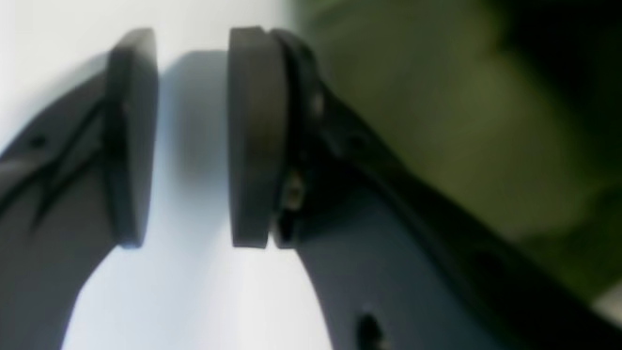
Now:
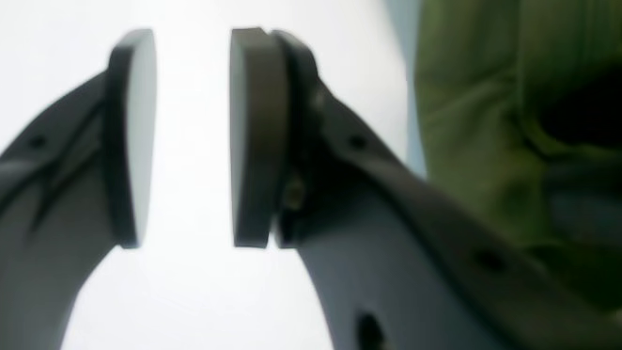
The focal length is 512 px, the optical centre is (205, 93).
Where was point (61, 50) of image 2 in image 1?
out of view
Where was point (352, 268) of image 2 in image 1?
on the gripper
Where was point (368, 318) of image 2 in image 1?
on the gripper
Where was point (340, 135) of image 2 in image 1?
on the gripper
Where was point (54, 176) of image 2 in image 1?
on the gripper
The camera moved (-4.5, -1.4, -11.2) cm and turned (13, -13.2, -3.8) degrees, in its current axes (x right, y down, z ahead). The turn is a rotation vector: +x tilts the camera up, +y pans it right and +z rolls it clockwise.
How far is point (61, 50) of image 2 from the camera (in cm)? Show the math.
Match in image 1: out of view, so can't triangulate
Depth by eye ≈ 26.1 cm
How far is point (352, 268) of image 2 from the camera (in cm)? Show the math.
Match in image 1: it moves with the camera, so can't triangulate
Depth by eye ≈ 8.2 cm
